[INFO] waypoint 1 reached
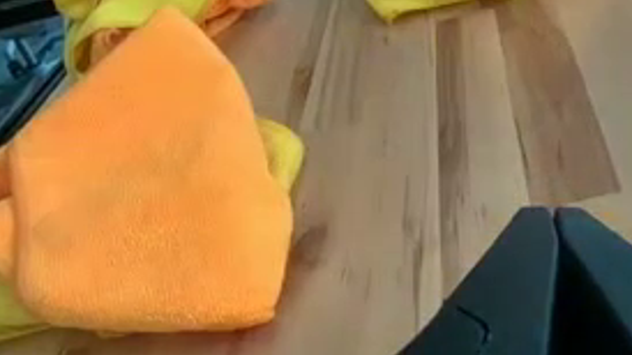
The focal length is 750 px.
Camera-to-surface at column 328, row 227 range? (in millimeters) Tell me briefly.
Roughly 392 mm from the viewpoint.

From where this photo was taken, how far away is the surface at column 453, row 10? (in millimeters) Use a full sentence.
The camera is 548 mm from the surface at column 453, row 10.

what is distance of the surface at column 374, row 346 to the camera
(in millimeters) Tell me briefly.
318 mm.

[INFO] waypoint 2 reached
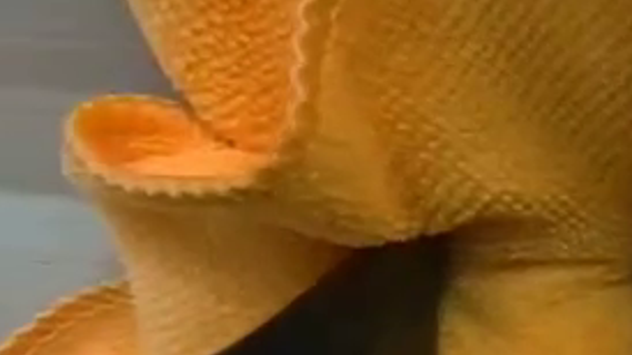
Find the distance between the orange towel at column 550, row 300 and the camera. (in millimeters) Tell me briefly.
94 mm.

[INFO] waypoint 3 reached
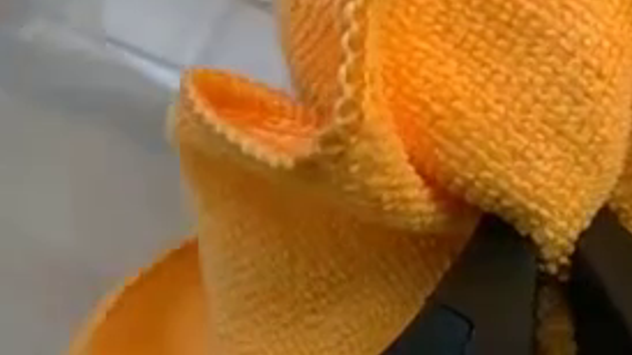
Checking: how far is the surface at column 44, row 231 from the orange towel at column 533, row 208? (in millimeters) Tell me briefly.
They're about 172 mm apart.

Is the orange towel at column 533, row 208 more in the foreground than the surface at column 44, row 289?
yep

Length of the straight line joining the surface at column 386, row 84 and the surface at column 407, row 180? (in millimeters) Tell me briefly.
Best guess: 12 mm.

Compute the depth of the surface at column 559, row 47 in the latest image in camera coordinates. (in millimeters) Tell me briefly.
87 mm from the camera.

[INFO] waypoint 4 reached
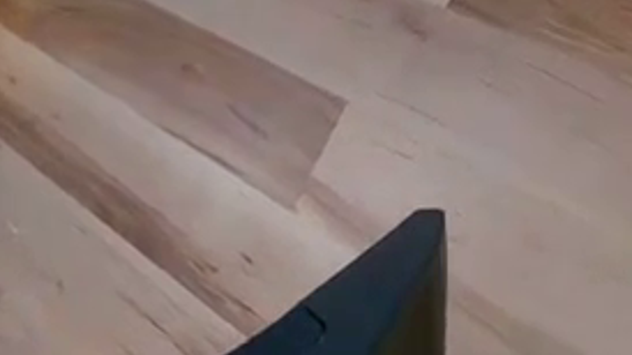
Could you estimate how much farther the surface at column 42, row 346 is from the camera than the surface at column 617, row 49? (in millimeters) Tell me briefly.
That's about 121 mm.

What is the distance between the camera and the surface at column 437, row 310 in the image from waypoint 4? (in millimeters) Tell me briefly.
Roughly 91 mm.

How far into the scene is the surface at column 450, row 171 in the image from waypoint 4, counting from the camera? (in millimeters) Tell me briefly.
Looks like 242 mm.

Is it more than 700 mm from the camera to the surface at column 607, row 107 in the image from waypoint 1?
nope

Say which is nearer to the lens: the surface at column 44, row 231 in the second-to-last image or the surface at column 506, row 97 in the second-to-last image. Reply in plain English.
Should be the surface at column 506, row 97 in the second-to-last image.

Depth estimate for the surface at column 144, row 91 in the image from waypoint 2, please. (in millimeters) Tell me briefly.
106 mm or so.

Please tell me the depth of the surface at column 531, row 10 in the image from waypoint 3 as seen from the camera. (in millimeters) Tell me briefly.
It's 88 mm away.

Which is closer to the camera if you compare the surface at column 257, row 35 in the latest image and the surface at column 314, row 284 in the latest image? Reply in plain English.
Looks like the surface at column 314, row 284 in the latest image.

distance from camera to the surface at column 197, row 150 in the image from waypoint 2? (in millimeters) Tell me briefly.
The depth is 96 mm.

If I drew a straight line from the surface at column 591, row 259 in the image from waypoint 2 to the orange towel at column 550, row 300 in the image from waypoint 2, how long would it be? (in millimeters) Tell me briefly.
That's roughly 8 mm.

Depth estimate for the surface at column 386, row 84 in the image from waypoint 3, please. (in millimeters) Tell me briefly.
It's 94 mm away.

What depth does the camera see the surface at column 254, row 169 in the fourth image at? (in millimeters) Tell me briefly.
Close to 293 mm.

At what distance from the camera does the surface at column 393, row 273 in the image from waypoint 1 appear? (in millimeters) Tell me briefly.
Approximately 349 mm.

